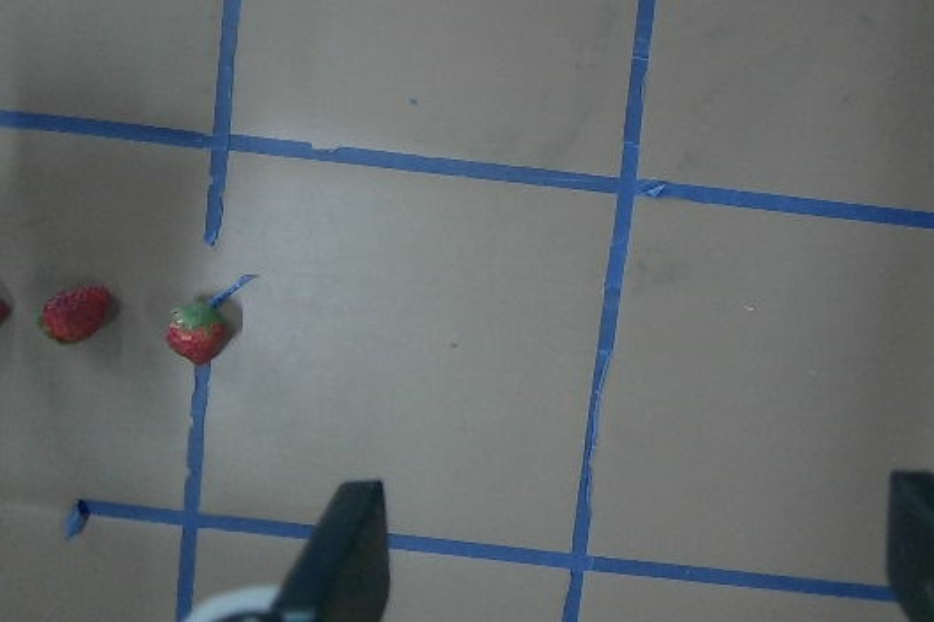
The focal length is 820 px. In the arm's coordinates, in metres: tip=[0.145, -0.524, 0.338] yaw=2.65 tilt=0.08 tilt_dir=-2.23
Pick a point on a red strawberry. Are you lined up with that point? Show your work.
Red strawberry: pixel (73, 316)
Going straight down, the gripper lands at: (589, 278)
Offset right in the picture ≈ -0.298 m
Offset up in the picture ≈ -0.011 m
Picture right, in the arm's axes = (cos(yaw), sin(yaw)) = (cos(2.65), sin(2.65)) = (-0.882, 0.472)
Picture up, in the arm's axes = (-sin(yaw), cos(yaw)) = (-0.472, -0.882)
Move = offset right · picture right + offset up · picture up = -0.298 · (-0.882, 0.472) + (-0.011) · (-0.472, -0.882) = (0.268, -0.131) m
Target = tip + move = (0.145, -0.524) + (0.268, -0.131) = (0.413, -0.655) m
Length of the move = √(0.268² + (-0.131)²) = 0.298 m
Lined up (within 0.02 m)? 0.298 ≥ 0.02, so no
